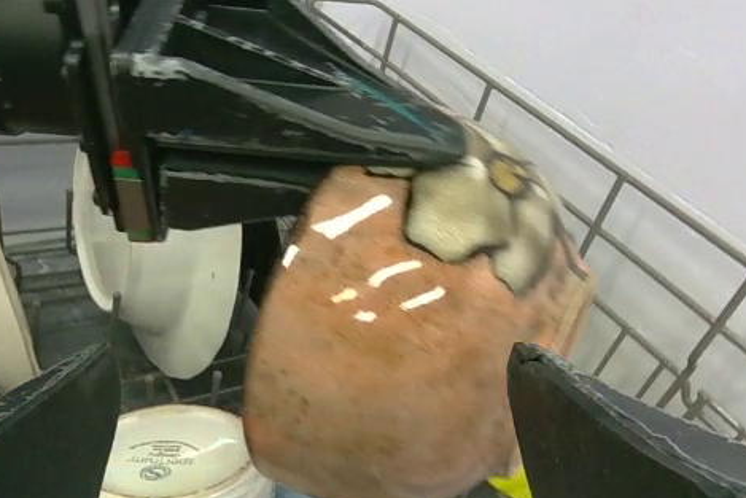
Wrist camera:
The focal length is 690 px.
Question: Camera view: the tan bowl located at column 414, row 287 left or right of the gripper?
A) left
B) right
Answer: B) right

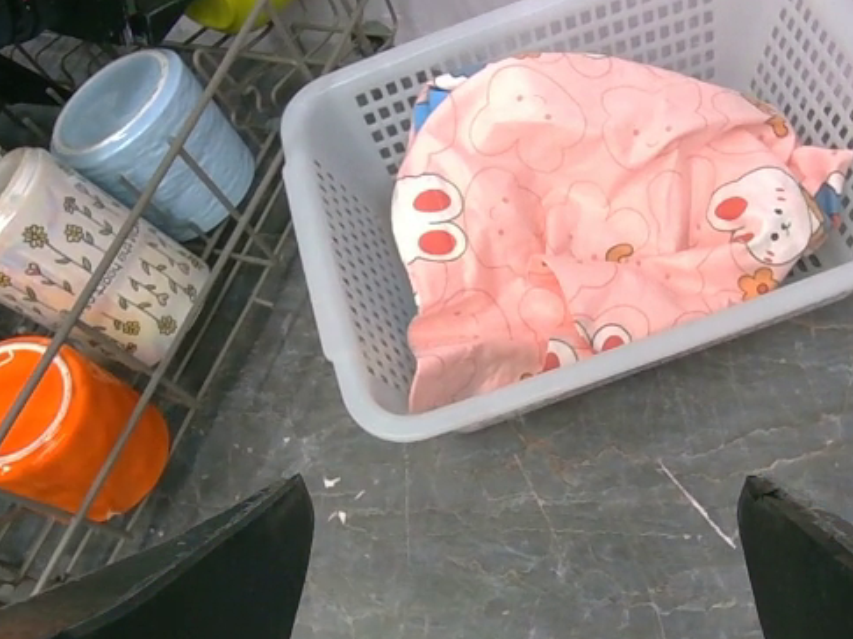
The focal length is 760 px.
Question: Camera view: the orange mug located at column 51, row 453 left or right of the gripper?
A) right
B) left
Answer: B) left

